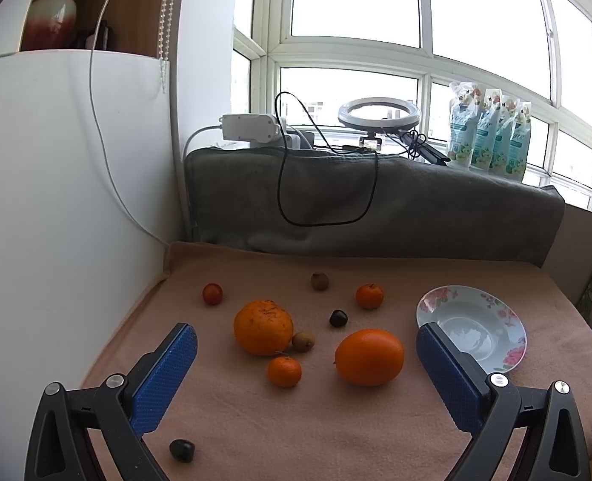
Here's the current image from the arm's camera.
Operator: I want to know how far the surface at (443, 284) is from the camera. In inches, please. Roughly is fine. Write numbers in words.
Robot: Sixteen inches
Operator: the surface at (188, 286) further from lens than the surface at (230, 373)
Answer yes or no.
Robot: Yes
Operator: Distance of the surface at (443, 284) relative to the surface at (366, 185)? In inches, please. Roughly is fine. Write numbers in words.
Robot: Nine inches
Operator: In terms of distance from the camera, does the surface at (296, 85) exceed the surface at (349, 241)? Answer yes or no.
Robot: Yes
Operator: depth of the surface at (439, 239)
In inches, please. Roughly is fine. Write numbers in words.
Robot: Seventeen inches
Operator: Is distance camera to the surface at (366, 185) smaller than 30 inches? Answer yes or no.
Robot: Yes
